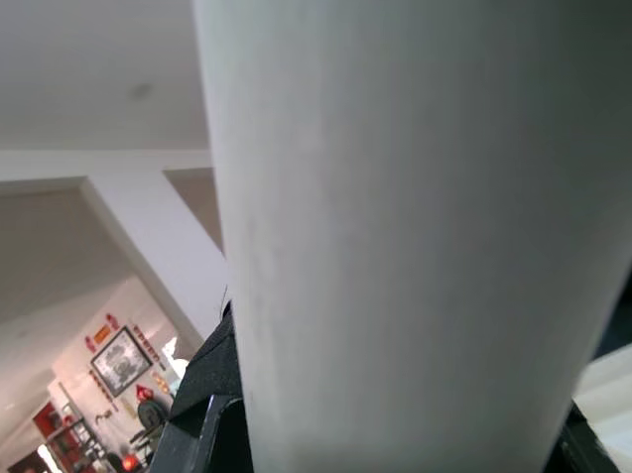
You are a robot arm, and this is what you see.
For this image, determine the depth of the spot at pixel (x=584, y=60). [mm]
The spot at pixel (x=584, y=60) appears at a camera distance of 37 mm.
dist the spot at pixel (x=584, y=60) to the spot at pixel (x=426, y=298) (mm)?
The real-world distance between the spot at pixel (x=584, y=60) and the spot at pixel (x=426, y=298) is approximately 28 mm.
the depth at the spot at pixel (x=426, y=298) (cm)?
The distance between the lens and the spot at pixel (x=426, y=298) is 4.6 cm.
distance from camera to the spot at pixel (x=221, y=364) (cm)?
The camera is separated from the spot at pixel (x=221, y=364) by 7.1 cm.
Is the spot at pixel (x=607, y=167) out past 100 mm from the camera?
No
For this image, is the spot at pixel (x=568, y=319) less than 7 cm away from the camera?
Yes
